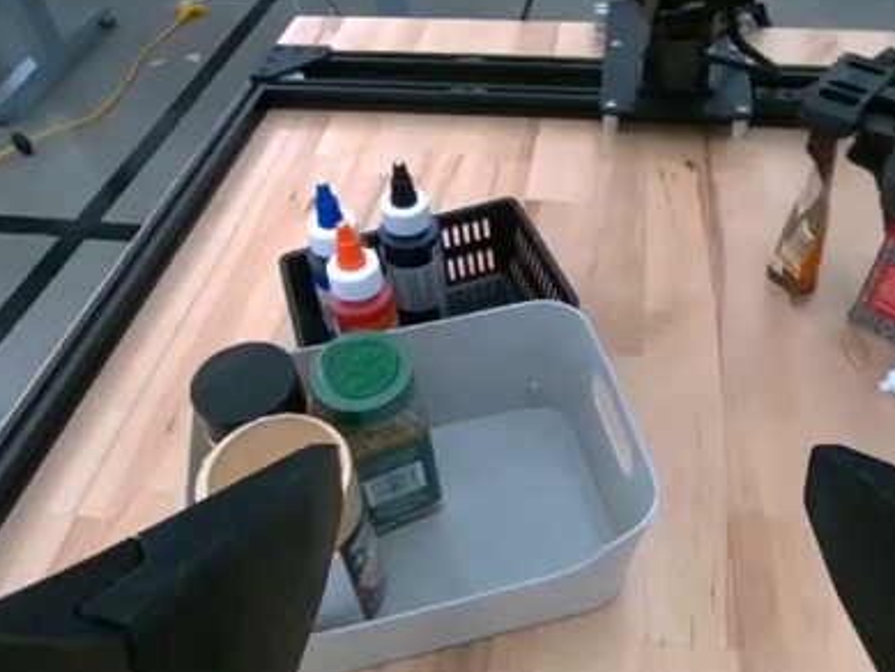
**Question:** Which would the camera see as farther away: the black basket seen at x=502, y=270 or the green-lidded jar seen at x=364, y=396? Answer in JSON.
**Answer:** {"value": "black basket"}

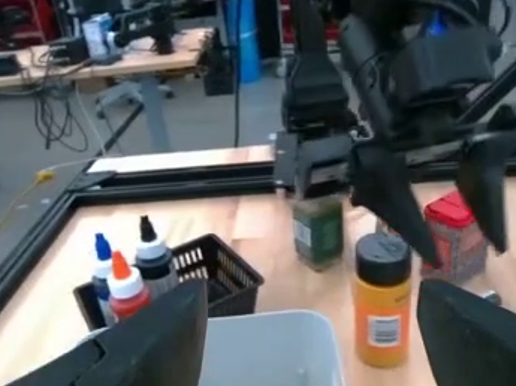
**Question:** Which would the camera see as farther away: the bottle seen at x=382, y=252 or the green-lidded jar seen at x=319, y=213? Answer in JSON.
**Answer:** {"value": "green-lidded jar"}

